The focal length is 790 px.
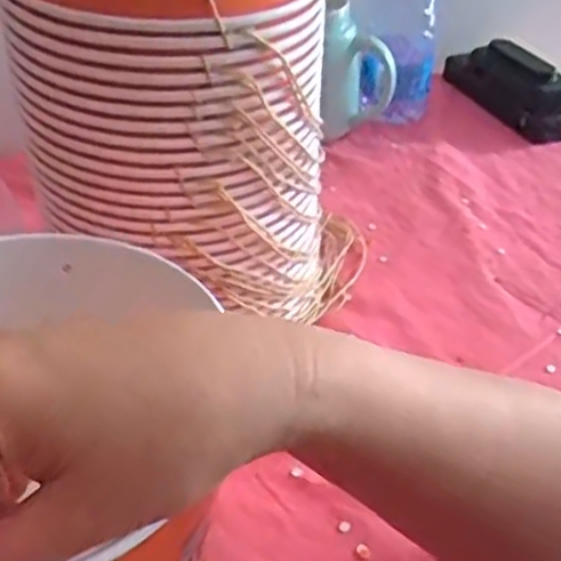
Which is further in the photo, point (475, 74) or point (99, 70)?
point (475, 74)

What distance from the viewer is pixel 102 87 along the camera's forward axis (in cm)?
35.6

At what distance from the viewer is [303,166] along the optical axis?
41.9 centimetres

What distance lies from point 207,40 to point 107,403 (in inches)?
7.37

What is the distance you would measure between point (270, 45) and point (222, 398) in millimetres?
194

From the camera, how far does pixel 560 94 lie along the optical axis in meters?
0.701

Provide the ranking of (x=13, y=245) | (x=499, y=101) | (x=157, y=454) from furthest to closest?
(x=499, y=101) → (x=13, y=245) → (x=157, y=454)

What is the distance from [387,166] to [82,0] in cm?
36.2

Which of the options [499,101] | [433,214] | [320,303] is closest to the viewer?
[320,303]

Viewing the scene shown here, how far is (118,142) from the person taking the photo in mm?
372

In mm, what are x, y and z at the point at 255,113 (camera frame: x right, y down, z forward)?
(-12, -78, 366)

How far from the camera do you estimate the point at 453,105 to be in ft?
2.535

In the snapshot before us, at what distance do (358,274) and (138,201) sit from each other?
0.193 meters

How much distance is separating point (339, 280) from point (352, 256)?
2.9 centimetres

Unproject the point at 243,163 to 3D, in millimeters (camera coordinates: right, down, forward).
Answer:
(-18, -56, 379)

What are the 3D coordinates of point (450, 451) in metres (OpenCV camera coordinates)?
(0.055, 0.056, 0.256)

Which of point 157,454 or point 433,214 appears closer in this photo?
point 157,454

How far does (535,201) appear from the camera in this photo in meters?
0.622

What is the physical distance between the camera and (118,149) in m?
0.374

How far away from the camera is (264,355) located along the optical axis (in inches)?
8.83

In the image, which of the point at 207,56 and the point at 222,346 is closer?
the point at 222,346

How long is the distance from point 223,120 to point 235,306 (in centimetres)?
11.3

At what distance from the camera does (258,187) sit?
1.297ft
